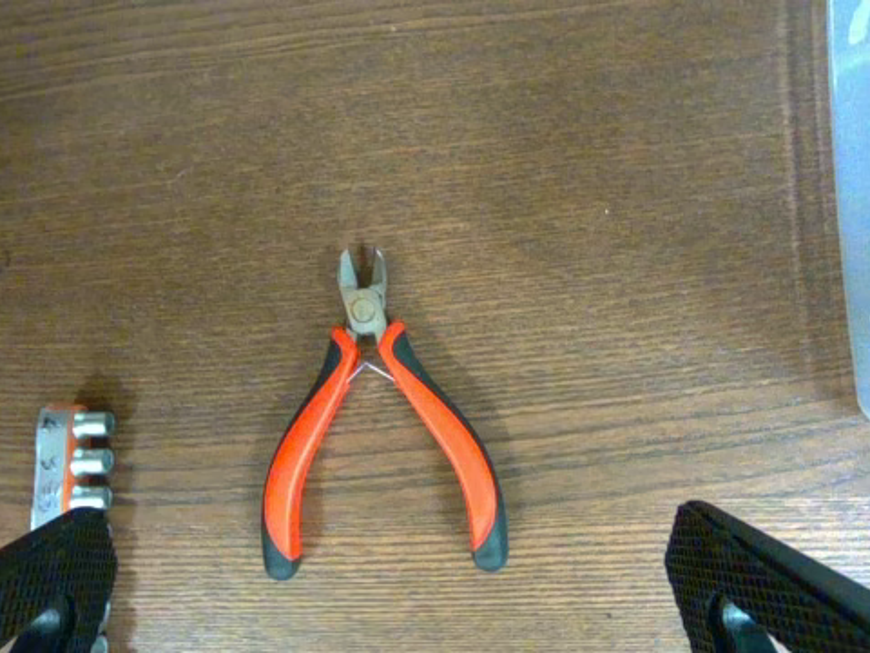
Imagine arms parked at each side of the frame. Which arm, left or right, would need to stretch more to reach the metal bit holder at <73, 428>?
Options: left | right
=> right
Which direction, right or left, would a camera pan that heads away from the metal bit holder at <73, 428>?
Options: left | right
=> right
